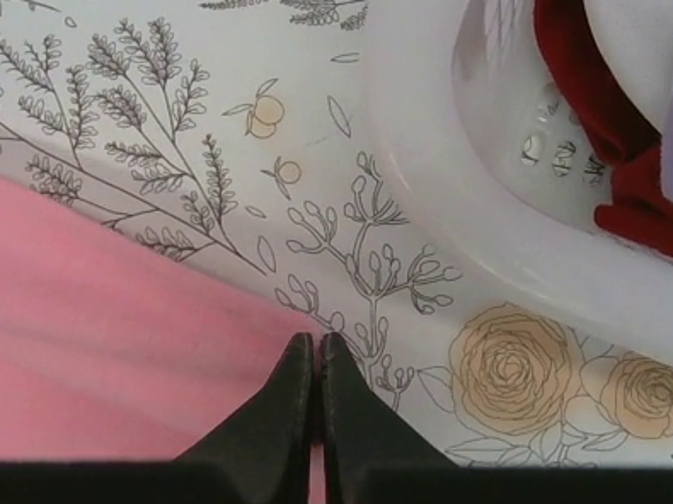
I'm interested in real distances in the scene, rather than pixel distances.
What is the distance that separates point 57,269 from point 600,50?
160 mm

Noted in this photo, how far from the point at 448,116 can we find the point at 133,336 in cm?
12.7

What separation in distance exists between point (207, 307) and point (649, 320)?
12.7cm

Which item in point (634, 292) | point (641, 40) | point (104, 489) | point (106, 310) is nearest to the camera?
point (104, 489)

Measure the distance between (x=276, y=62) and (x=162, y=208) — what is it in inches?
2.25

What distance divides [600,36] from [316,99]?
0.082m

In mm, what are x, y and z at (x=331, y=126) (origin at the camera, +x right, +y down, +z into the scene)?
(-2, -38, 206)

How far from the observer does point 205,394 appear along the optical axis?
0.626 ft

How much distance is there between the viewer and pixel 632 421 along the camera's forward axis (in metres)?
0.199

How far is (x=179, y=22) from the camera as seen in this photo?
8.19 inches

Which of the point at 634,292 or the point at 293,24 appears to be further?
the point at 293,24

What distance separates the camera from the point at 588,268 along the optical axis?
9.7cm

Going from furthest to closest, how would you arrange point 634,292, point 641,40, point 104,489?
1. point 641,40
2. point 634,292
3. point 104,489

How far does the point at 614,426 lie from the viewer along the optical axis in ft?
0.651

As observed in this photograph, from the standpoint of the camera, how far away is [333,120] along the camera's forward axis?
0.206 m

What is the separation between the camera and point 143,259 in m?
0.194

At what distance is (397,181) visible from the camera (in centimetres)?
9.9

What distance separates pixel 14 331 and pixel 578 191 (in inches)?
6.73

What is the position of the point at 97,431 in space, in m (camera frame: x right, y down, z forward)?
(-0.071, 0.053, 0.195)

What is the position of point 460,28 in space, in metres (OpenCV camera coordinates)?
(0.019, -0.034, 0.103)

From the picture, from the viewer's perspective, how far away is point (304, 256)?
0.202m

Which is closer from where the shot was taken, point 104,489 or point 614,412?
point 104,489

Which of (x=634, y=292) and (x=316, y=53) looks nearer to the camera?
(x=634, y=292)
